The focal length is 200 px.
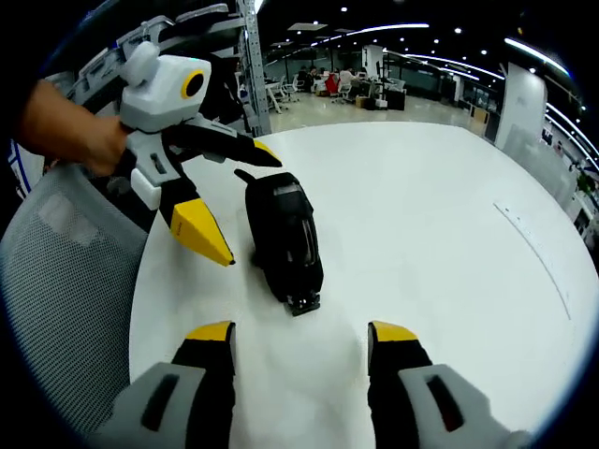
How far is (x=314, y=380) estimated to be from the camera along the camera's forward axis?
0.12 m

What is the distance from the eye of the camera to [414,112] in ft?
11.56

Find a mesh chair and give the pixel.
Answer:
(65,253)

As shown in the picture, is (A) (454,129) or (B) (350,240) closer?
(B) (350,240)

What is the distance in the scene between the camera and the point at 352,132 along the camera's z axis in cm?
46.1

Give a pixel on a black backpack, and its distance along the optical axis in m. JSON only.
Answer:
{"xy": [286, 236], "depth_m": 0.132}

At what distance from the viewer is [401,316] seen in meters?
0.14

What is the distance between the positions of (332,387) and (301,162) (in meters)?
0.34

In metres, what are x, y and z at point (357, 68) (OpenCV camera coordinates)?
(1.574, -4.727, 4.145)

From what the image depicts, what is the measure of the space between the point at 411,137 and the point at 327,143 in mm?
254

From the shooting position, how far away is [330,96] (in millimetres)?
4299

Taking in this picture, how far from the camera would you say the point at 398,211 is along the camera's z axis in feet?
0.78

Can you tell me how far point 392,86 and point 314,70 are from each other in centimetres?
238.3

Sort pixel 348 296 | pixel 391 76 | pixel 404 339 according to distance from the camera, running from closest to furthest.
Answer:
pixel 404 339
pixel 348 296
pixel 391 76

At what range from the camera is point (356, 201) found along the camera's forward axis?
25.5 cm

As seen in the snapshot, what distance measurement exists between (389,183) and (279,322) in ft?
0.82

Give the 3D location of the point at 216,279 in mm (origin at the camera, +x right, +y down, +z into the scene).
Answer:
(-89, 49, 186)

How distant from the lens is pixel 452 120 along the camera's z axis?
3.35m

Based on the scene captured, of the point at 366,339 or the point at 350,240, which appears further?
the point at 350,240
